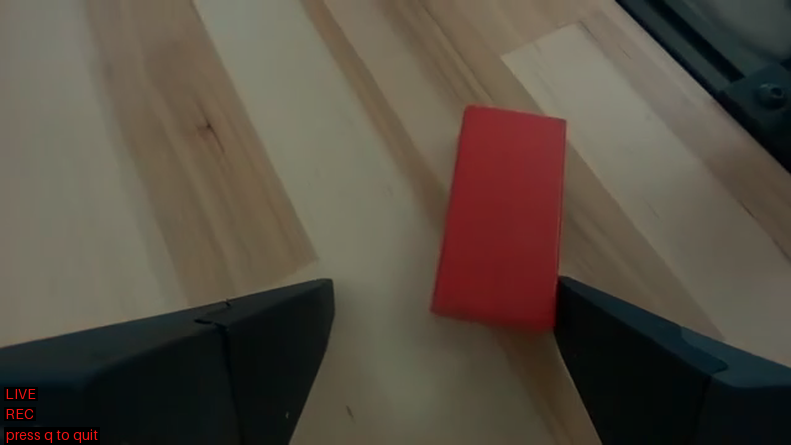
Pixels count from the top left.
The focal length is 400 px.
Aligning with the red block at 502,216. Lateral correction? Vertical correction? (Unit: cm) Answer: 1.6 cm right and 2.2 cm up.
